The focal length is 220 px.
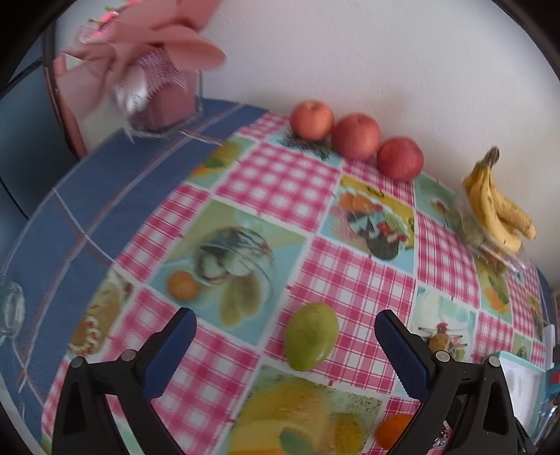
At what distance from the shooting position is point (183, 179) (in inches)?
9.41

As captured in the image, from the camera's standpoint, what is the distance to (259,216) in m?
0.219

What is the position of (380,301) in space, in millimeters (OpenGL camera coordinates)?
(93, -52, -187)

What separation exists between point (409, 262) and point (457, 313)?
0.094 metres

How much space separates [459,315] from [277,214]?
24.8 centimetres

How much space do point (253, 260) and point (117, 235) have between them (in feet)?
0.528

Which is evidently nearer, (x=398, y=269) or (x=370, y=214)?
(x=398, y=269)

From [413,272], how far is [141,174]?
1.191 ft

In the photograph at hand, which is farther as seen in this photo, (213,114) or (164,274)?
(213,114)

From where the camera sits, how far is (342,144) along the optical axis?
0.930ft

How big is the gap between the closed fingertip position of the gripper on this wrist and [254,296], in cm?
5.3

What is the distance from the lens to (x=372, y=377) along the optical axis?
0.490 feet

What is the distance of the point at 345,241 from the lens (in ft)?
0.706

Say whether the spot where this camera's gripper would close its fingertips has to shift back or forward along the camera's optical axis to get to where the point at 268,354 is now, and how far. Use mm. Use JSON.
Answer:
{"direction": "forward", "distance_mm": 23}

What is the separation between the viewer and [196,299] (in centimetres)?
16.8

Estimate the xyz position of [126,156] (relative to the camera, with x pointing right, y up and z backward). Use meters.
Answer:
(-0.256, 0.147, -0.257)

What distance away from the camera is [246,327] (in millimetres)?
162

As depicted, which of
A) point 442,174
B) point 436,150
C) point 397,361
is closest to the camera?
point 397,361

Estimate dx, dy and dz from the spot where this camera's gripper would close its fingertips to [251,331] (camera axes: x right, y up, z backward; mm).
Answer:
(-25, -34, -31)

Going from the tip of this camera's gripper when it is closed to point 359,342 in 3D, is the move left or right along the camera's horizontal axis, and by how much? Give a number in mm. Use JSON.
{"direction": "right", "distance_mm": 67}

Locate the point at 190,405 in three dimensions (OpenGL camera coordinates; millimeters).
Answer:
(-72, -123, -121)

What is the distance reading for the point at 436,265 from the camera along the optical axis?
214mm

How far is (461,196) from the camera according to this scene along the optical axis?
245 millimetres

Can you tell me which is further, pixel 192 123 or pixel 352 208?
pixel 192 123

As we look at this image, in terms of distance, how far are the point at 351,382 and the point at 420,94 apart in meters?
0.415

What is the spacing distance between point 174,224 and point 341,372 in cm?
21.1

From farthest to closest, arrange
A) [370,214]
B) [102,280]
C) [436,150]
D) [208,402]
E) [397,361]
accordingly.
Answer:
[436,150] → [370,214] → [102,280] → [208,402] → [397,361]
